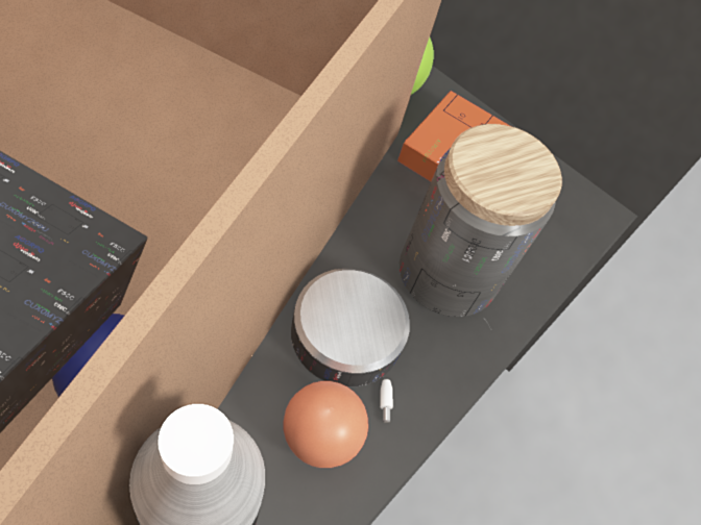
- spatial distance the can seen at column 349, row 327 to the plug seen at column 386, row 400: 59 mm
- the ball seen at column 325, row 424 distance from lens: 456 mm
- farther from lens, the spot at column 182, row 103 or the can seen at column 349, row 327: the spot at column 182, row 103
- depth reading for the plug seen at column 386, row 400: 521 mm
